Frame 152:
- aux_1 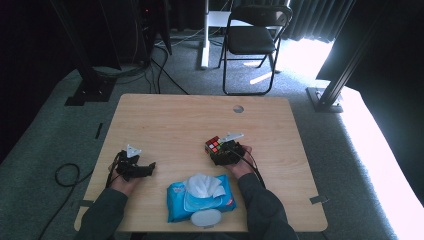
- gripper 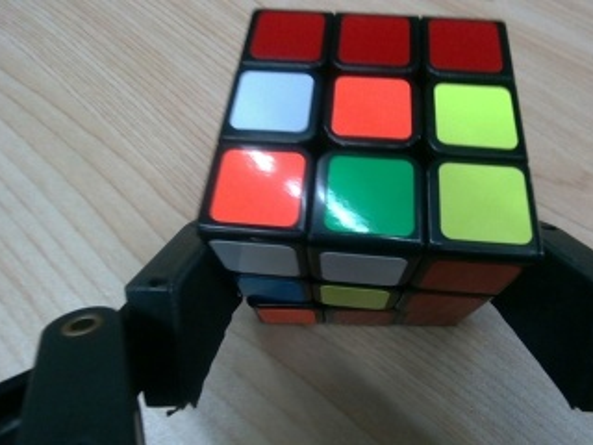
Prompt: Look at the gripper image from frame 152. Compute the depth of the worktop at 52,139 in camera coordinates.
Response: The worktop at 52,139 lies at roughly 15.2 centimeters from the camera.

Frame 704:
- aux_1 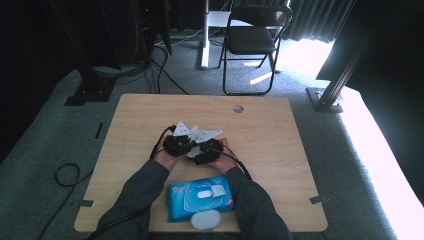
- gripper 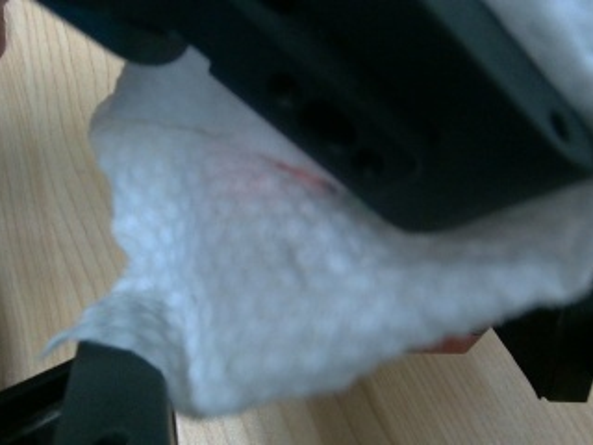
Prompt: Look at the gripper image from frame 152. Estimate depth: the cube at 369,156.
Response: The z-distance from the camera to the cube at 369,156 is 6.3 centimeters.

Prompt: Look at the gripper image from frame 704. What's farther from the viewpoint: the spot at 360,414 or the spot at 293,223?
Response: Measured from the camera, the farther of the spot at 360,414 and the spot at 293,223 is the spot at 360,414.

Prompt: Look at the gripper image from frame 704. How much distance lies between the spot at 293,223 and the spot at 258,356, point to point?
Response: The direct distance between the spot at 293,223 and the spot at 258,356 works out to 2.3 centimeters.

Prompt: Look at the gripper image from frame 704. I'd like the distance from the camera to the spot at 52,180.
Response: Looking through the camera, the spot at 52,180 is about 18.8 centimeters away.

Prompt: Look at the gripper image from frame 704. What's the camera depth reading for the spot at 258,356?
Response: From the lens, the spot at 258,356 is about 6.6 centimeters away.

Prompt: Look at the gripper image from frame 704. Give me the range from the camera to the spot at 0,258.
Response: From where the picture was taken, the spot at 0,258 is about 16.6 centimeters away.

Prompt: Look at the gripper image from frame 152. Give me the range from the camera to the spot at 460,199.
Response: The depth of the spot at 460,199 is 5.9 centimeters.

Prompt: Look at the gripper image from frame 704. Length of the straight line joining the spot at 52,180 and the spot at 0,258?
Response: As the crow flies, the spot at 52,180 to the spot at 0,258 is 4.0 centimeters.

